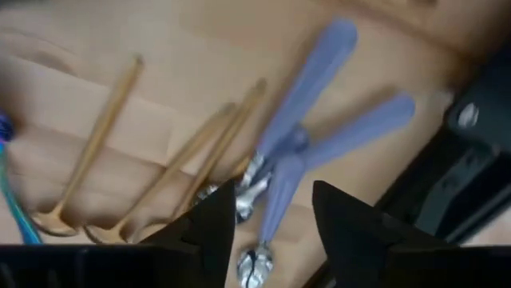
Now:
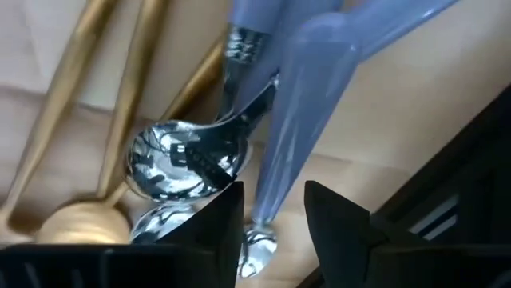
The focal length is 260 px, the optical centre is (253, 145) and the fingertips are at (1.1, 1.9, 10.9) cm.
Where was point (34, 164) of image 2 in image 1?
[144, 199]
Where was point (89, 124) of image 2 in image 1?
[180, 181]
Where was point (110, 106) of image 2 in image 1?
[194, 173]
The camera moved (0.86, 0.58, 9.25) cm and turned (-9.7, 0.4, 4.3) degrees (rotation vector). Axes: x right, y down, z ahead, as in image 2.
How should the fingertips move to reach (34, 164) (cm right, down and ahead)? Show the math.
Match in image 1: (144, 199)
Lens distortion: small
Without the rotation = (144, 199) rotated by (9.7, -0.4, -4.3) degrees = (147, 162)
Shift in x = 147 - 34 = 113 px
Pixels from centre = 147 - 253 = -106 px
Depth = (focal length × move right - pixels from centre × move ahead) / shift = (260 × 0.86 - (-106) × 9.25) / 113 = (223.6 - (-980.5)) / 113 = 1204.1 / 113 = 10.7 cm
Right of the camera = (x - centre x) × depth / focal length = (34 - 253) × 10.7 / 260 = -9.0 cm
Down from the camera = (y - centre y) × depth / focal length = (164 - 145) × 10.7 / 260 = 0.8 cm
From the fingertips = (right, down, depth) - fingertips = (-9.0, 0.8, 10.7) - (1.1, 1.9, 10.9) = (-10.1, -1.1, -0.2) cm
If I closed now, would that point be between the fingertips? no
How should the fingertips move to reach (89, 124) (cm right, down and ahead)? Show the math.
Match in image 1: (180, 181)
Lens distortion: small
Without the rotation = (180, 181) rotated by (9.7, -0.4, -4.3) degrees = (180, 142)
Shift in x = 180 - 89 = 91 px
Pixels from centre = 180 - 253 = -73 px
Depth = (focal length × move right - pixels from centre × move ahead) / shift = (260 × 0.86 - (-73) × 9.25) / 91 = (223.6 - (-675.25)) / 91 = 898.85 / 91 = 9.9 cm
Right of the camera = (x - centre x) × depth / focal length = (89 - 253) × 9.9 / 260 = -6.2 cm
Down from the camera = (y - centre y) × depth / focal length = (124 - 145) × 9.9 / 260 = -0.8 cm
From the fingertips = (right, down, depth) - fingertips = (-6.2, -0.8, 9.9) - (1.1, 1.9, 10.9) = (-7.3, -2.7, -1.0) cm
If I closed now, would that point be between the fingertips? no
